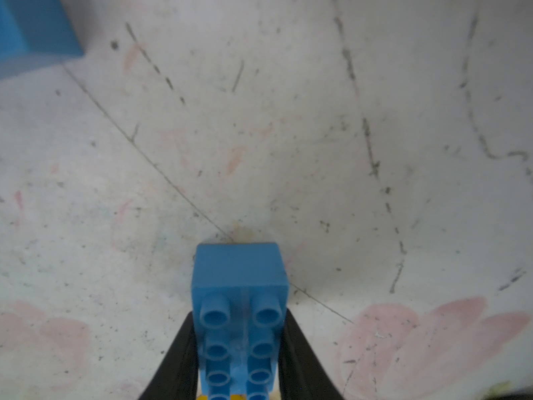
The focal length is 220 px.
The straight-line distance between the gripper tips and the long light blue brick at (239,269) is 1.3 inches.
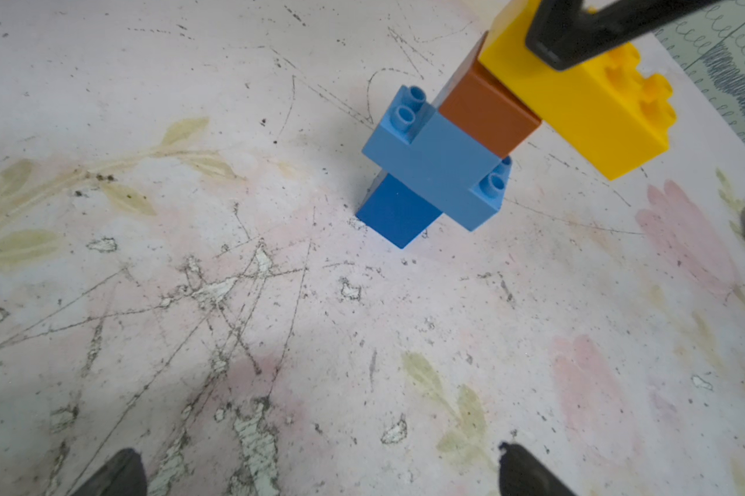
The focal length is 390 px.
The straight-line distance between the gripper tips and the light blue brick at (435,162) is 4.7 inches.
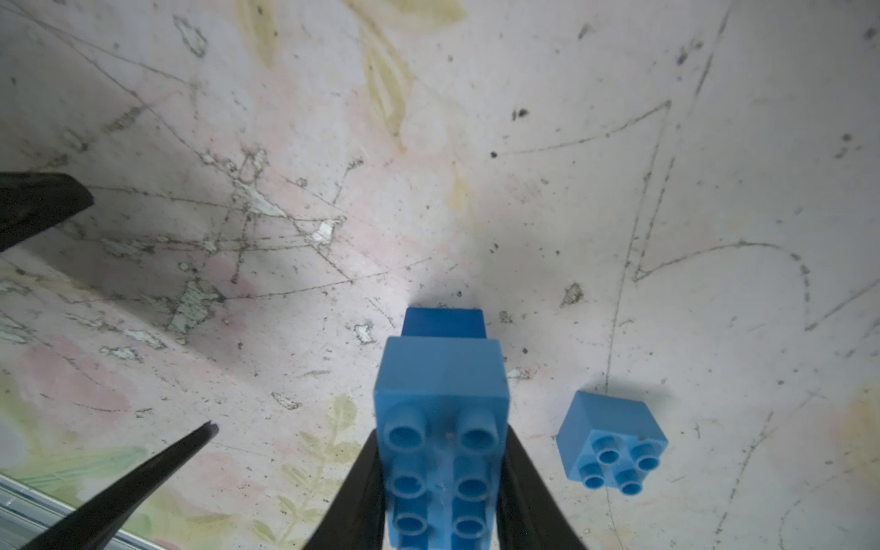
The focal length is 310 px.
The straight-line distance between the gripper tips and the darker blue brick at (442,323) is 1.6 inches.
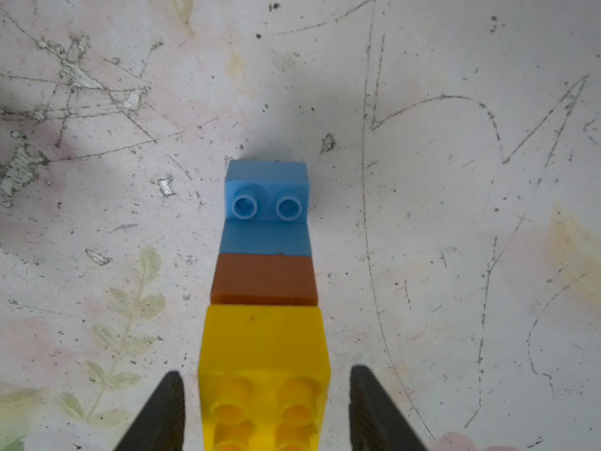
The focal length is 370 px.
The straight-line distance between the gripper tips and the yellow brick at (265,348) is 0.4 inches.
